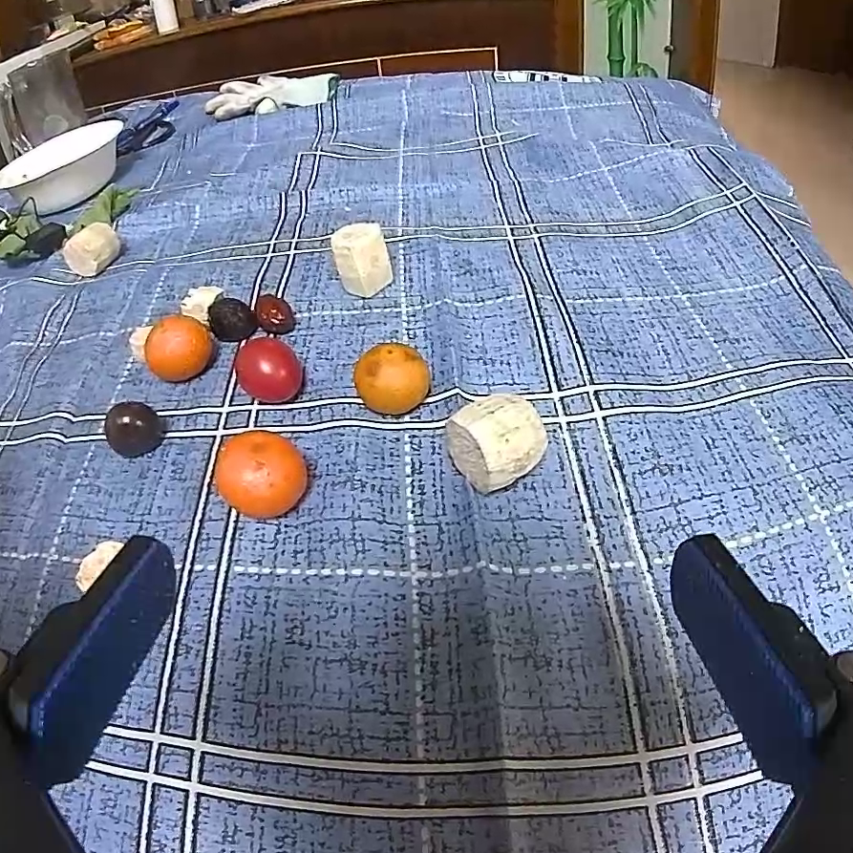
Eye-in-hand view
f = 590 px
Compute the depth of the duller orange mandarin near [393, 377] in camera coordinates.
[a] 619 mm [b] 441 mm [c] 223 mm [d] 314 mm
[c]
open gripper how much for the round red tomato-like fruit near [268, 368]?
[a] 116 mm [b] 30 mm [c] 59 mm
[b]
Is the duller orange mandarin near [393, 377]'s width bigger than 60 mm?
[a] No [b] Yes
[a]
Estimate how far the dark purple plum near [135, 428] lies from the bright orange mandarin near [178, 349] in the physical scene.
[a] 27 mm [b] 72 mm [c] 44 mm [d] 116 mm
[c]
